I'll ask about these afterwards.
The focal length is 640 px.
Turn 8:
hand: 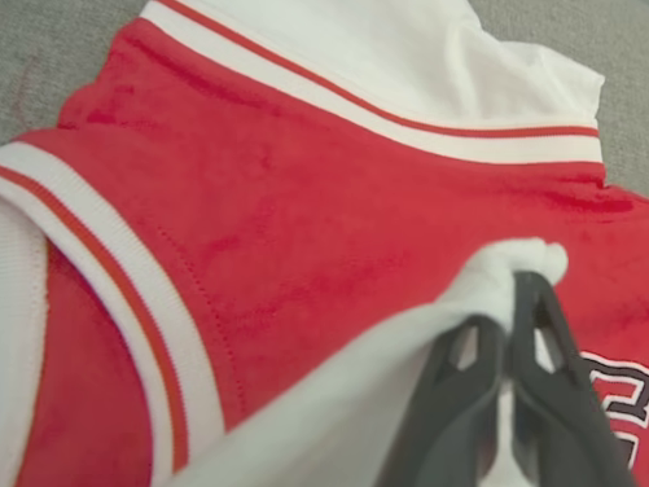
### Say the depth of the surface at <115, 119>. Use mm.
191 mm

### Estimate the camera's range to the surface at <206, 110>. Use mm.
200 mm

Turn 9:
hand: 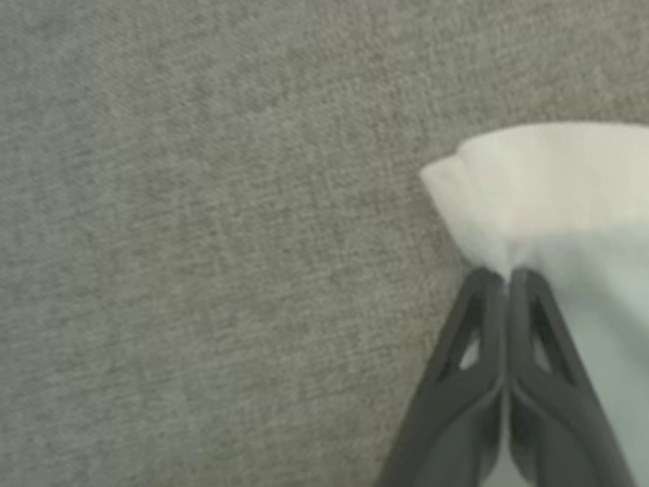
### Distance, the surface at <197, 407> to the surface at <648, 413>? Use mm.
71 mm

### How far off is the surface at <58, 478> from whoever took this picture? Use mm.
117 mm

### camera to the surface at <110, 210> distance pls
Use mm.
119 mm

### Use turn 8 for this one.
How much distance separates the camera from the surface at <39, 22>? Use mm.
204 mm

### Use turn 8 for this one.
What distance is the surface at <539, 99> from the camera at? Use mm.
222 mm

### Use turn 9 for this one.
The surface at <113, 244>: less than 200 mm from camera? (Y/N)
Y

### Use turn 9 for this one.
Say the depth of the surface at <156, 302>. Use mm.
114 mm

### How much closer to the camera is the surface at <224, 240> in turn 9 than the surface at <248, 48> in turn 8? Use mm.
99 mm

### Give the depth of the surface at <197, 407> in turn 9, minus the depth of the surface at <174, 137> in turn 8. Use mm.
-85 mm

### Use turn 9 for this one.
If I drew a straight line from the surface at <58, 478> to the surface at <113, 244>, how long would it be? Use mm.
40 mm

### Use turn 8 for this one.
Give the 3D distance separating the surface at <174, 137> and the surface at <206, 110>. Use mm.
13 mm

